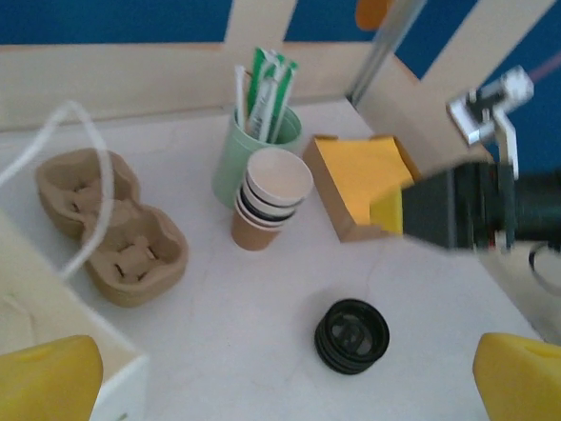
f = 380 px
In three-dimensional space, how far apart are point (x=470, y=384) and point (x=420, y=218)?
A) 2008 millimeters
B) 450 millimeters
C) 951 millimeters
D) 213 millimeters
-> B
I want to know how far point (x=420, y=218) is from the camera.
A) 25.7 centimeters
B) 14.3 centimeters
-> A
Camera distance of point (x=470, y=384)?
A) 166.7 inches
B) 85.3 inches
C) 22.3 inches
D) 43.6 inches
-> C
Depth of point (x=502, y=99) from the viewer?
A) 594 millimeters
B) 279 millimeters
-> B
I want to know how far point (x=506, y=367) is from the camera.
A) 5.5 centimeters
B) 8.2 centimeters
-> B
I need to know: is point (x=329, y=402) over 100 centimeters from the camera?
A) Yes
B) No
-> B
